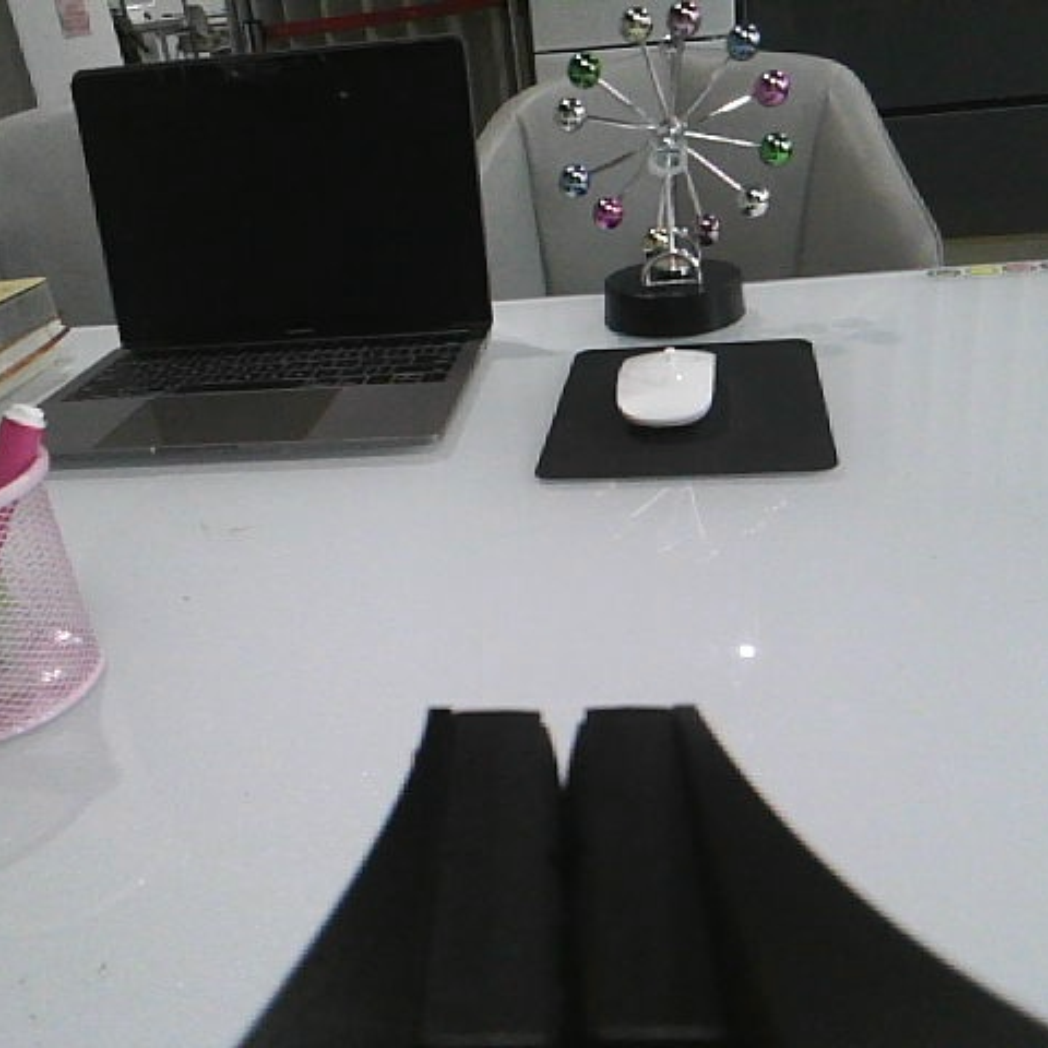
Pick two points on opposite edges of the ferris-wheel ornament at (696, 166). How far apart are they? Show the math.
Actual size ≈ 16.5 cm
Endpoints: (559, 175), (790, 161)
Apparent size = √((790 − 559)² + (175 − 161)²) = 231 px
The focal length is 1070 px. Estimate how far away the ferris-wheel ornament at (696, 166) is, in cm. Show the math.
Distance = focal length × actual size ÷ apparent size = 1070 × 16.5 ÷ 231 = 76.4 cm
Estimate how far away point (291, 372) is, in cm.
76.2
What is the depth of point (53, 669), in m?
0.436
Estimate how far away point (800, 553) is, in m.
0.495
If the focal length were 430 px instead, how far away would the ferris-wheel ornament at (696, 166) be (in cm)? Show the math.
Distance = focal length × actual size ÷ apparent size = 430 × 16.5 ÷ 231 = 30.7 cm
